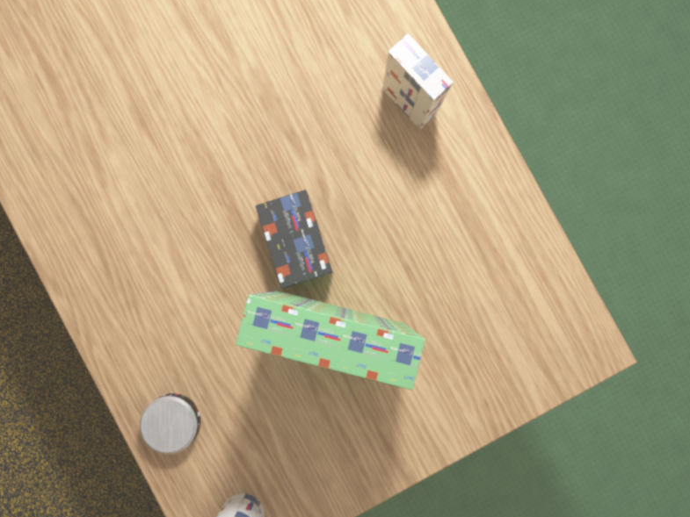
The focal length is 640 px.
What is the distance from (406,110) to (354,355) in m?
0.437

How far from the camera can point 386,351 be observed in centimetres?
68.8

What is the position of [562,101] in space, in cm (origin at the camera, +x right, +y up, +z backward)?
(60.4, 43.6, -177.1)

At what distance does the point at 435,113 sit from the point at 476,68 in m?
0.900

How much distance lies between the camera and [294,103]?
38.82 inches

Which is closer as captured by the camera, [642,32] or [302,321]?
[302,321]

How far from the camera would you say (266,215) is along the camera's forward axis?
0.916m

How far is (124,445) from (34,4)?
1.091 m

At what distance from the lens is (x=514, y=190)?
97.9 centimetres

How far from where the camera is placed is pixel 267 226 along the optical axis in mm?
915

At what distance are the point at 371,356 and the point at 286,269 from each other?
10.50 inches

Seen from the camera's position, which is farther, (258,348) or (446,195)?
(446,195)

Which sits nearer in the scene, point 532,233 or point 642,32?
point 532,233

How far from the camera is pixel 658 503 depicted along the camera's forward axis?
5.672 ft

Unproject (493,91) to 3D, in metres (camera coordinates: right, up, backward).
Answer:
(0.412, 0.464, -1.773)

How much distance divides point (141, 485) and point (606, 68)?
166.9cm

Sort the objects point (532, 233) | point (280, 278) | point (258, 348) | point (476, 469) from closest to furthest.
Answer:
1. point (258, 348)
2. point (280, 278)
3. point (532, 233)
4. point (476, 469)

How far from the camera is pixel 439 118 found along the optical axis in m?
0.984

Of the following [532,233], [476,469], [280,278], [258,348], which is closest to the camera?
[258,348]

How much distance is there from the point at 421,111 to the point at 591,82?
107.7 cm

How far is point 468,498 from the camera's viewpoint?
1.733 meters

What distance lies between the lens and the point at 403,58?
2.705 ft

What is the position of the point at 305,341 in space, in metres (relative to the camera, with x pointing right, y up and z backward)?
(-0.043, -0.089, -0.689)
